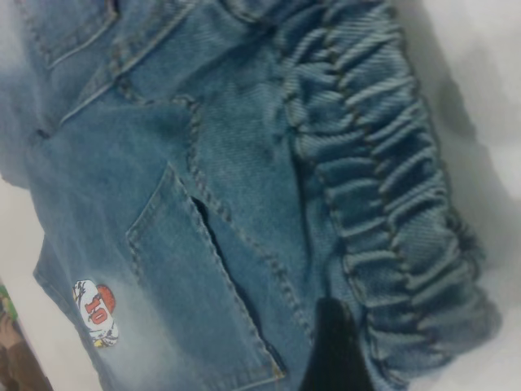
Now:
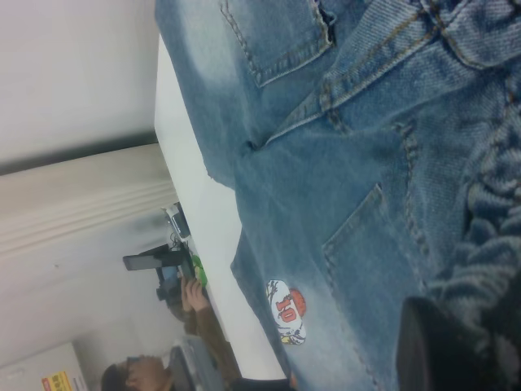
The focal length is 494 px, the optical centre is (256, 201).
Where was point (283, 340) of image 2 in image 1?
[96, 343]
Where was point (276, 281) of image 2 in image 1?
[83, 281]
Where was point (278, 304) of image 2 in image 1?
[87, 306]
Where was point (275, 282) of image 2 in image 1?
[82, 282]
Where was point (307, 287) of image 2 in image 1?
[115, 281]
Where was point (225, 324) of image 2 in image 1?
[35, 348]
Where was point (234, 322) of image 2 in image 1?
[45, 343]
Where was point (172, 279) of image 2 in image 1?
out of view
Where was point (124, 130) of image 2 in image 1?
out of view
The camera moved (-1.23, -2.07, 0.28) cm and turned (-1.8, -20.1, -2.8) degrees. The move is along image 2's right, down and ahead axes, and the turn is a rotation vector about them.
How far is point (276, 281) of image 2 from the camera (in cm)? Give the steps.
In image 1: (83, 281)
Lens distortion: small
Corrected for the turn = (83, 281) rotated by (1.8, 20.1, 2.8) degrees = (260, 257)
Parallax in y = 257 − 281 = -24 px
Pixels from centre = 257 − 201 = 56 px
Depth = (focal length × move down − pixels from centre × move ahead) ÷ parallax = (494 × (-2.07) − 56 × 0.28) ÷ (-24) = (-1022.58 − 15.68) ÷ (-24) = -1038.26 ÷ (-24) = 43.3 cm
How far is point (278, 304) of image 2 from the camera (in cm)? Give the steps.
In image 1: (87, 306)
Lens distortion: small
Corrected for the turn = (87, 306) rotated by (1.8, 20.1, 2.8) degrees = (263, 281)
Parallax in y = 281 − 304 = -23 px
Pixels from centre = 281 − 201 = 80 px
Depth = (focal length × move down − pixels from centre × move ahead) ÷ parallax = (494 × (-2.07) − 80 × 0.28) ÷ (-23) = (-1022.58 − 22.4) ÷ (-23) = -1044.98 ÷ (-23) = 45.4 cm
